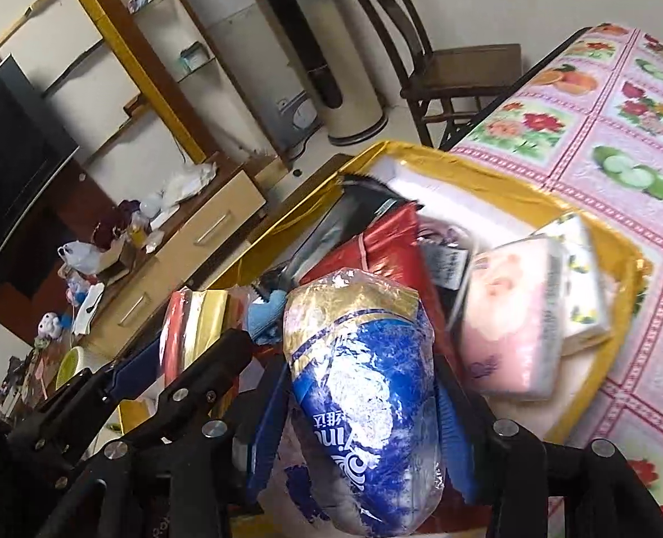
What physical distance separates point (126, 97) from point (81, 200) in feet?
1.93

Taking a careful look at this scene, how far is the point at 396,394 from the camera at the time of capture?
0.297 ft

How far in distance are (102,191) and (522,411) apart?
6.550ft

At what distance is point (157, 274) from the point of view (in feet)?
4.96

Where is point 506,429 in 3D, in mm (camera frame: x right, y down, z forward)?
(42, 40, 71)

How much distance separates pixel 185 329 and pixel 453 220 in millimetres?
198

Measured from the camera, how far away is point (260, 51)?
1703 mm

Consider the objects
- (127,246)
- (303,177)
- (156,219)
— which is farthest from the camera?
(303,177)

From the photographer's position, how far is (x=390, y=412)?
89 mm

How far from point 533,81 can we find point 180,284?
1650 millimetres

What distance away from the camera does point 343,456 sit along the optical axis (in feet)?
0.29

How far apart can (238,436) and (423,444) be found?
52 mm

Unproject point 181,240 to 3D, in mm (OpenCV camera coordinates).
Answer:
(-707, -134, 1519)

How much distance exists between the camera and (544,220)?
19.6 centimetres

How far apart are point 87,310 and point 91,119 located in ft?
3.22

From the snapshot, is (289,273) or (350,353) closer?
(350,353)

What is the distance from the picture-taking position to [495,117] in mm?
308

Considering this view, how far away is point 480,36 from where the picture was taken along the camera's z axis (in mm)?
1161

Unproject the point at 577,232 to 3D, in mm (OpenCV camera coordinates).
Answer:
(132, -20, 152)

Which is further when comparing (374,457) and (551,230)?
(551,230)

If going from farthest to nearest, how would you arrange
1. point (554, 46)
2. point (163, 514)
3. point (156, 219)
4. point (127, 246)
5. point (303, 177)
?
point (303, 177)
point (156, 219)
point (127, 246)
point (554, 46)
point (163, 514)

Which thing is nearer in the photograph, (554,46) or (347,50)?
(554,46)

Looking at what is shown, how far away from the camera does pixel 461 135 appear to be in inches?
12.95
